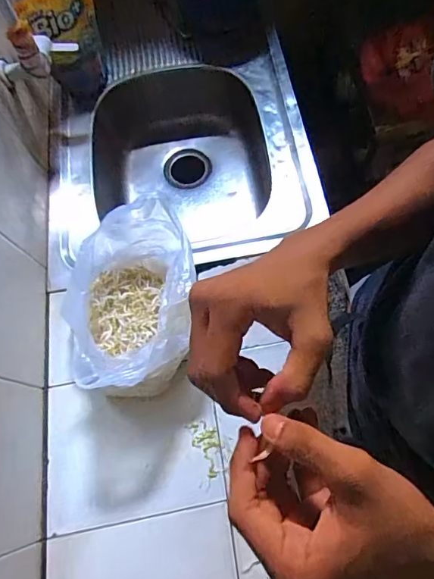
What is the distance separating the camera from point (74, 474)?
0.706m

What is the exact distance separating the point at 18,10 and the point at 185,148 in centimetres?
44.2

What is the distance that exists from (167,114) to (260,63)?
0.257 m

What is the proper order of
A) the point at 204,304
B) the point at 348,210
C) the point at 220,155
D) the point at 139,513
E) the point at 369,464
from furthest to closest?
the point at 220,155 → the point at 139,513 → the point at 348,210 → the point at 204,304 → the point at 369,464

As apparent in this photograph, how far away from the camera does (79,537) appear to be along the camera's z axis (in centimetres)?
67.8

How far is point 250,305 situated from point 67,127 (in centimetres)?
79.5

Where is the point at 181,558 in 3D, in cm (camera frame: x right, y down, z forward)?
(-4.4, 35.5, 65.9)

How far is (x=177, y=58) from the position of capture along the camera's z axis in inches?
38.16

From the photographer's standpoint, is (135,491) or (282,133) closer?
(135,491)

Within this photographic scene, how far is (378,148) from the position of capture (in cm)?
105.7

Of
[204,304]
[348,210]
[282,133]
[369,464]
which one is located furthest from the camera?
[282,133]

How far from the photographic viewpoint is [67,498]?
696 mm

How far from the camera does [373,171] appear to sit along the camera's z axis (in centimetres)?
108.9

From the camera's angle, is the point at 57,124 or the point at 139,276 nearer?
the point at 139,276

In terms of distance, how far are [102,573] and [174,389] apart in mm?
244

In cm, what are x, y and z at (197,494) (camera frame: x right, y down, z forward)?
(-2.4, 28.3, 67.6)

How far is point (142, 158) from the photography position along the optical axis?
43.09 inches

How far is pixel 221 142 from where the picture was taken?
105.6 cm

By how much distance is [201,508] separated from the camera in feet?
2.206

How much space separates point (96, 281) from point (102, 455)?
0.848ft

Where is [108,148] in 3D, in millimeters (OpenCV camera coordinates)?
(-256, -343, 1074)

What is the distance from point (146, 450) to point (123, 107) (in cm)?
72.3

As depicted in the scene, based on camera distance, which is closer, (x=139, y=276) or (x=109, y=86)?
(x=139, y=276)
